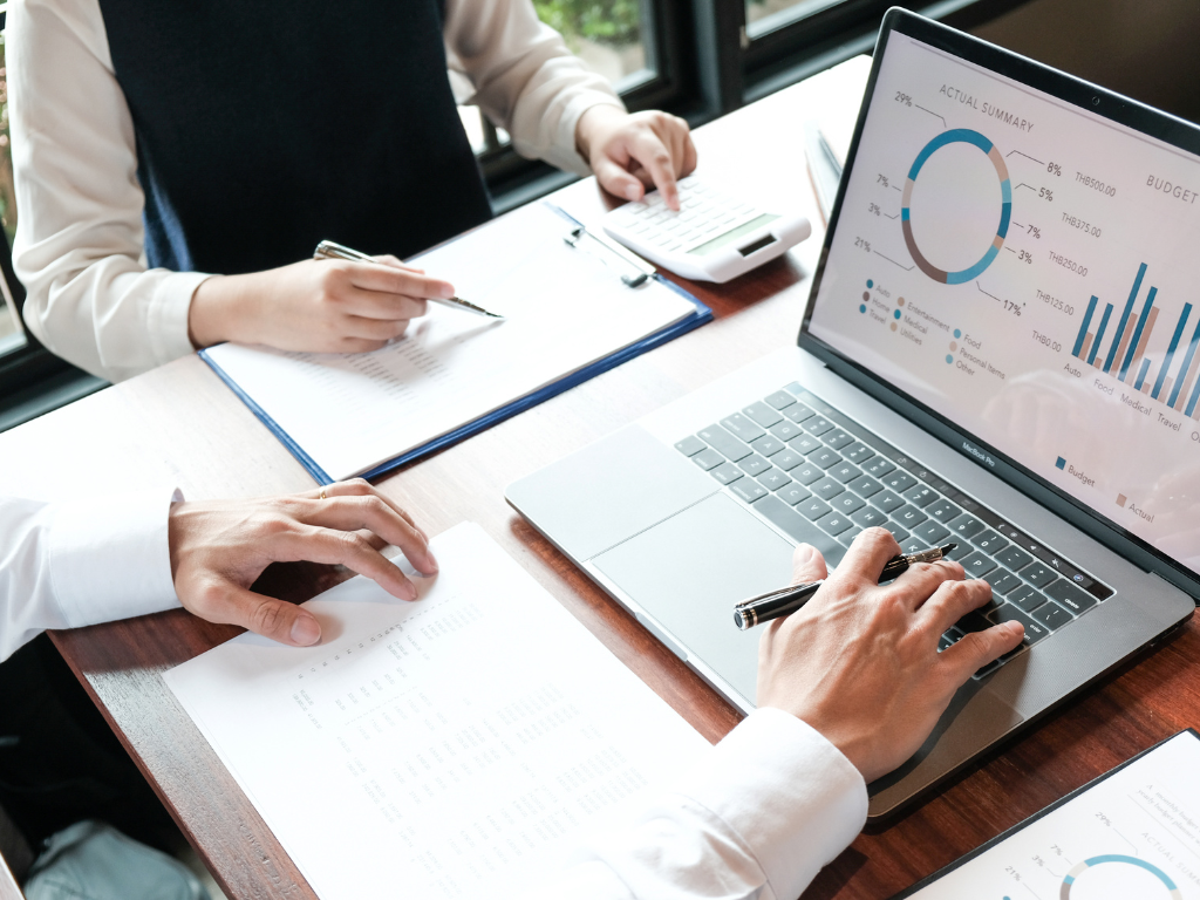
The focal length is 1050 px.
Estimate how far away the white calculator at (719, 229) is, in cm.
117.1
